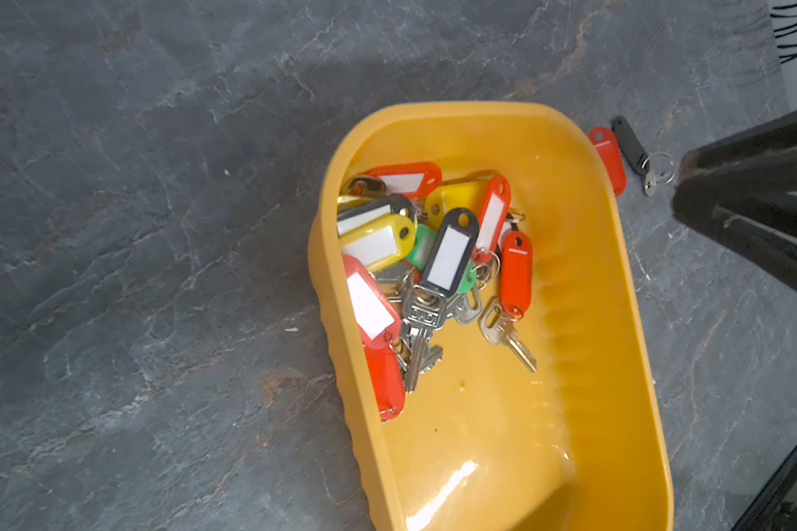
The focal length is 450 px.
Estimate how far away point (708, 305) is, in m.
0.402
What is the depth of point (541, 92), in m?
0.310
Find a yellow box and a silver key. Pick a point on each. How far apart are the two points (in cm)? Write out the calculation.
Yellow box: at (513, 476), depth ~ 27.4 cm
Silver key: at (495, 321), depth ~ 27.1 cm
Offset in the image plane ~ 8.9 cm
Depth offset = 27.4 - 27.1 = 0.3 cm
Distance = sqrt(offset in the image plane**2 + depth offset**2) = sqrt(8.9**2 + 0.3**2) = 8.9 cm
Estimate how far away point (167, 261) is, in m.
0.190
